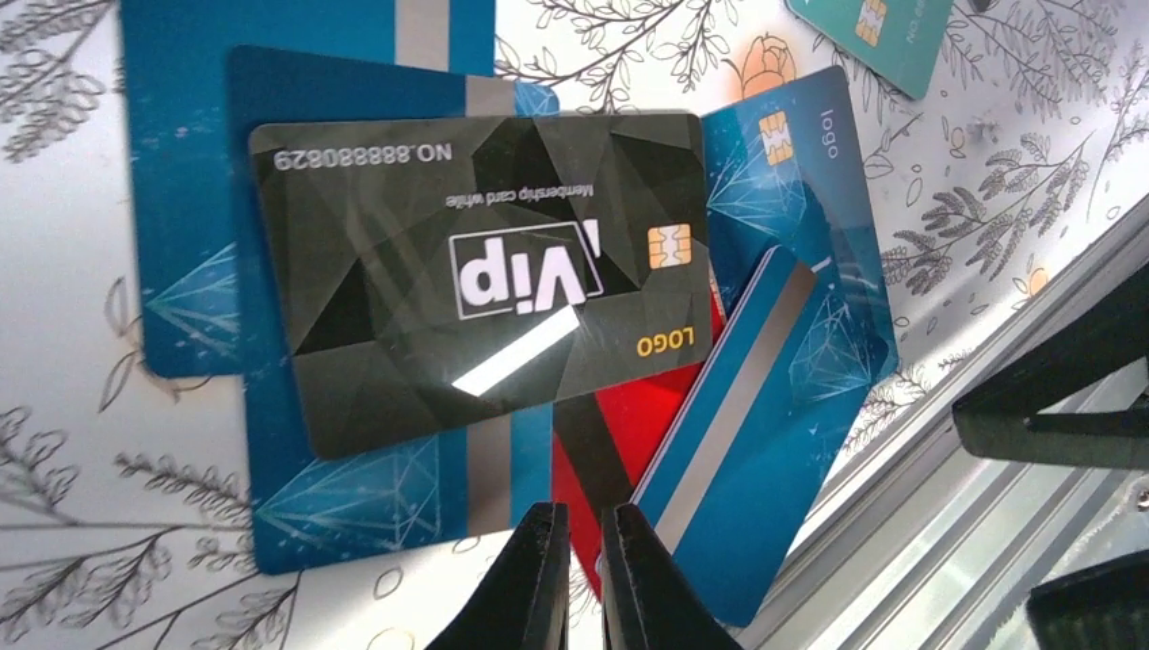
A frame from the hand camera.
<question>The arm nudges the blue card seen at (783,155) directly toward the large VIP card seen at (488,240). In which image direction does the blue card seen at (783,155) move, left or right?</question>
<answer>Left.</answer>
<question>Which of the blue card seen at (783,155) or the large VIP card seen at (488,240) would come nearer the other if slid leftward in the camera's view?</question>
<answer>The blue card.</answer>
